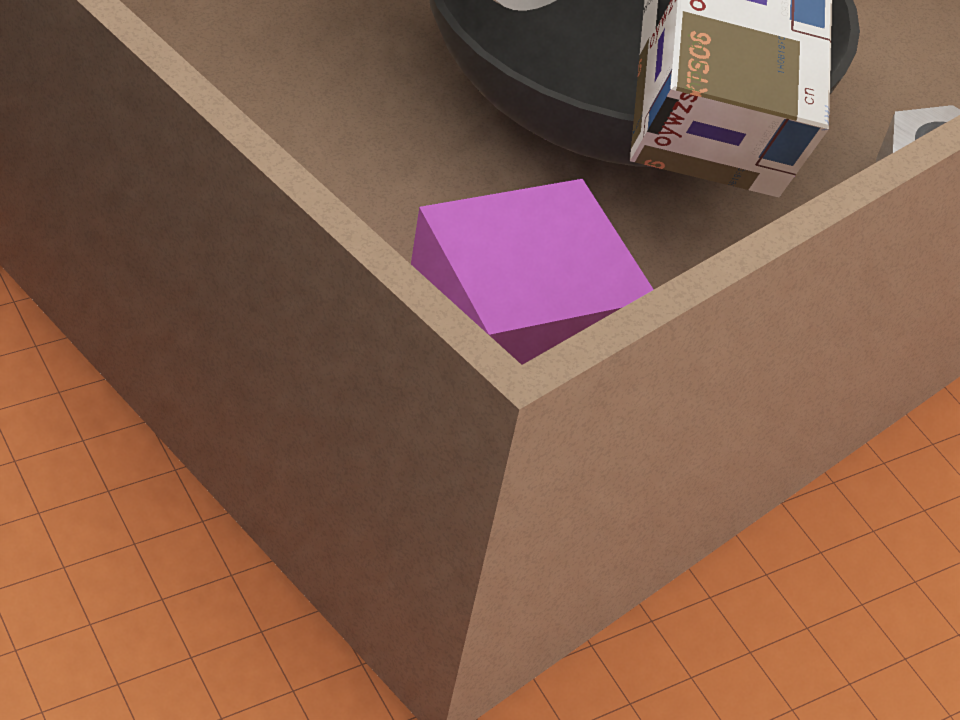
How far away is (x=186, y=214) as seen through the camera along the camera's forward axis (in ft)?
1.27

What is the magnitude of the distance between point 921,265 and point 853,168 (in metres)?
0.15

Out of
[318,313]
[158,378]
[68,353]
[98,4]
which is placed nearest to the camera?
[318,313]

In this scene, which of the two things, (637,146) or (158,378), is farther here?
(637,146)

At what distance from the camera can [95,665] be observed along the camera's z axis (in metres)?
0.41

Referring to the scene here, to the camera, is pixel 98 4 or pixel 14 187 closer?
pixel 98 4

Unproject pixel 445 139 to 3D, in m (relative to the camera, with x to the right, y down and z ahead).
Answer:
(-0.011, -0.071, 0.552)

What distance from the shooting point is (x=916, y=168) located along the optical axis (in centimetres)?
38.4

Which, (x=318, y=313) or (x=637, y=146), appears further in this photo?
(x=637, y=146)

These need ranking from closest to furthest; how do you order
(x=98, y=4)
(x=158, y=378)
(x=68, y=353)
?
1. (x=98, y=4)
2. (x=158, y=378)
3. (x=68, y=353)

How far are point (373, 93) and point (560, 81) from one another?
0.06 m

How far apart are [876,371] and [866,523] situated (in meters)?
0.04

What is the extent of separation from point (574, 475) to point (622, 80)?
0.837ft

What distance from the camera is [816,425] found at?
44.8 cm

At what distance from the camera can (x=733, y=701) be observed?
0.42m

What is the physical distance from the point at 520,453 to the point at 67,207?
165 millimetres

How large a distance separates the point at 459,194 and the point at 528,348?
11.1cm

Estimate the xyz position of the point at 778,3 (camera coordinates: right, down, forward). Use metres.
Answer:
(0.084, -0.100, 0.482)

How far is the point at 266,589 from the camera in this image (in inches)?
16.87

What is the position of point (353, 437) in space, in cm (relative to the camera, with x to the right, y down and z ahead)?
(-2.7, 1.7, 37.2)

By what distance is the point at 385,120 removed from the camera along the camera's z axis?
1.819ft

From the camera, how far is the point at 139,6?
578 millimetres

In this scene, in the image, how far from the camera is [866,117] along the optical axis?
59.2 centimetres
